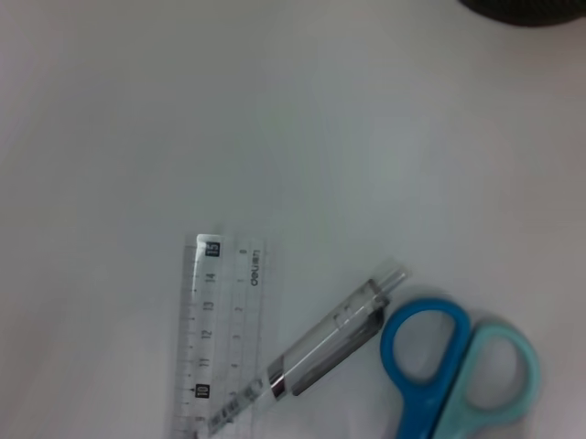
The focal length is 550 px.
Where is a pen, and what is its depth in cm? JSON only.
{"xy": [334, 338], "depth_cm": 19.7}
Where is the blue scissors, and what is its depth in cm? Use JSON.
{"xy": [458, 366], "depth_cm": 19.2}
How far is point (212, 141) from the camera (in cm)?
21.0
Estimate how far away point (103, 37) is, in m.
0.220
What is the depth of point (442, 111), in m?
0.197
